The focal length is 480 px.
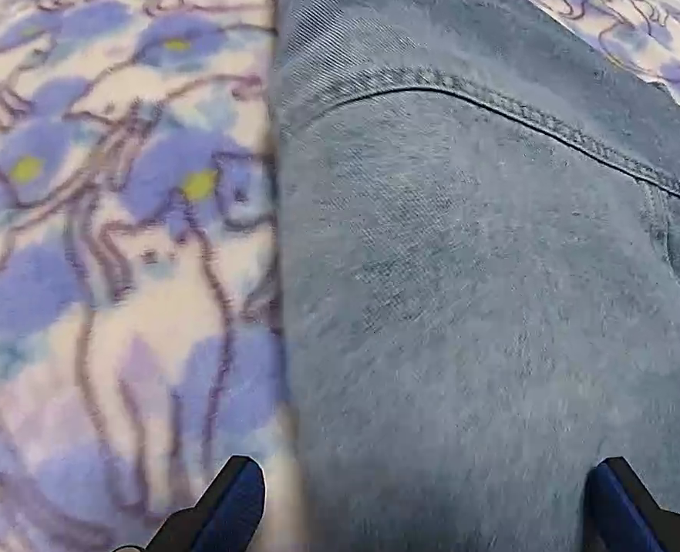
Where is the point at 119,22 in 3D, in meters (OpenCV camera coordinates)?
(-0.122, -0.137, 0.210)

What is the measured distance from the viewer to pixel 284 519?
4.97 inches

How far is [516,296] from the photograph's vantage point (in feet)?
0.379

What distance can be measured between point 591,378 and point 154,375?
0.129 metres

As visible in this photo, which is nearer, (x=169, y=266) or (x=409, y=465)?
(x=409, y=465)

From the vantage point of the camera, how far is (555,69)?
0.598 ft

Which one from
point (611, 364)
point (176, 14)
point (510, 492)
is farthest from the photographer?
point (176, 14)

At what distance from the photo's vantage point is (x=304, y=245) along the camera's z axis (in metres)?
0.129

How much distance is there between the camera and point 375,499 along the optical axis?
94 mm

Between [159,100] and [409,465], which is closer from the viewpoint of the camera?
[409,465]

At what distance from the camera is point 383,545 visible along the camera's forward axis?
90mm

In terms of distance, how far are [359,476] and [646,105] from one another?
9.37 inches

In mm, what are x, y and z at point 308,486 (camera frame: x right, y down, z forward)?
(-9, 51, 110)

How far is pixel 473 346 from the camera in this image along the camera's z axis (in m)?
0.105

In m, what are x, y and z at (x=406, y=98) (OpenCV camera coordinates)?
(0.018, -0.053, 0.134)

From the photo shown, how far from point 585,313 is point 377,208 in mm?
66

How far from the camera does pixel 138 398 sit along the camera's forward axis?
0.135 m

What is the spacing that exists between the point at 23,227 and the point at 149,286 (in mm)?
61

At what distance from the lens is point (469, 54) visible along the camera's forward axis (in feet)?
0.520

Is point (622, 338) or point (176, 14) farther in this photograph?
point (176, 14)

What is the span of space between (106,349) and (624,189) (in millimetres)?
200

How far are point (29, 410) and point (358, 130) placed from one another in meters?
0.134

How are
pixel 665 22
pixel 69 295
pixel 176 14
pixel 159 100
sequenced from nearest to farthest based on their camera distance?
pixel 69 295, pixel 159 100, pixel 176 14, pixel 665 22
